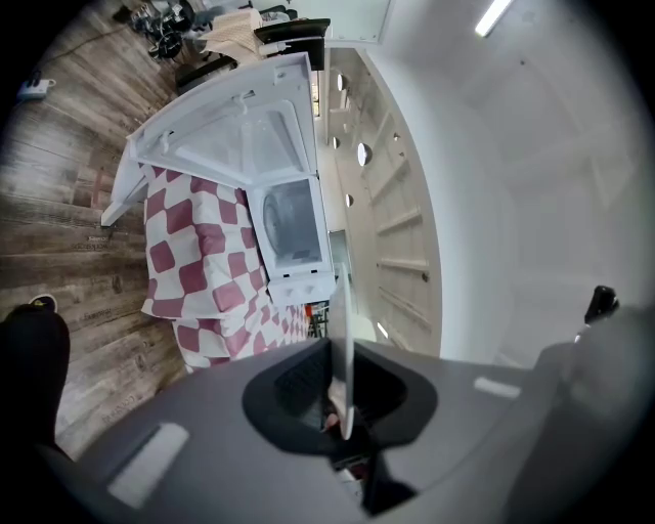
Weighing point (194, 289) against point (420, 251) for camera distance, the nearer is point (194, 289).
Weighing point (340, 218) against point (416, 255) for camera distance, the nearer is point (416, 255).
Weighing point (242, 168) against point (237, 251) for camera distance, the nearer is point (242, 168).
